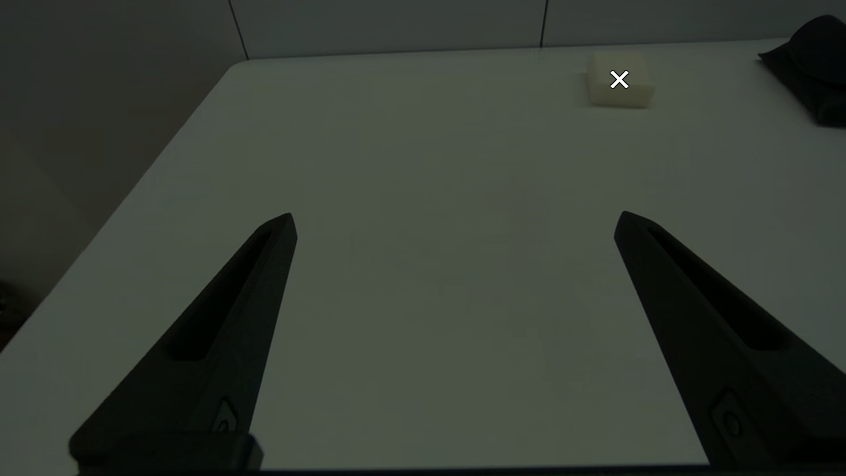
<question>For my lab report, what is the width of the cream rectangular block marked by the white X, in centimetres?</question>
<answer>approx. 6 centimetres</answer>
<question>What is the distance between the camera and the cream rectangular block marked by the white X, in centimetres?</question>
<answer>approx. 44 centimetres</answer>
